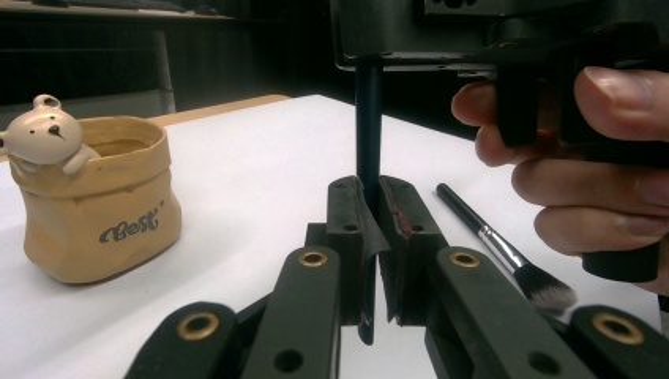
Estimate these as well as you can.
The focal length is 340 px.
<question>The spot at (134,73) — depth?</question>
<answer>Roughly 61.9 inches.</answer>
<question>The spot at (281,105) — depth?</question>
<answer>Roughly 22.1 inches.</answer>
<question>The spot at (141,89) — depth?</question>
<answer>Roughly 63.4 inches.</answer>
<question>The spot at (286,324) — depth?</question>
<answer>Roughly 2.1 inches.</answer>
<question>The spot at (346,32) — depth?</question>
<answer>Roughly 3.6 inches.</answer>
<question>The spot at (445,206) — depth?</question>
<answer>Roughly 12.5 inches.</answer>
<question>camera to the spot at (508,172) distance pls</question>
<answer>Roughly 15.6 inches.</answer>
